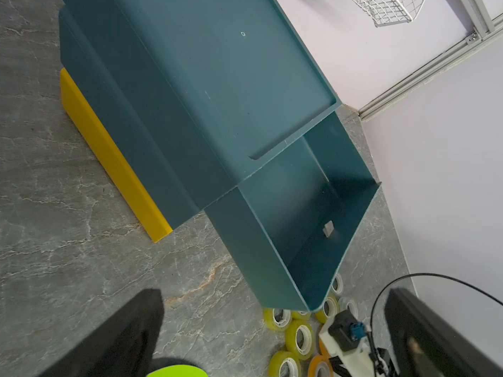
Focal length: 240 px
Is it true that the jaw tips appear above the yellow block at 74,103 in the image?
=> no
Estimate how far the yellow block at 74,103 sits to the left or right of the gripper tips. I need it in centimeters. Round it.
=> left: 22
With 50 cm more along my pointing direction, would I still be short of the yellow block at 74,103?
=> no
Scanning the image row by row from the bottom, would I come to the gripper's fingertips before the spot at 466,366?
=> no
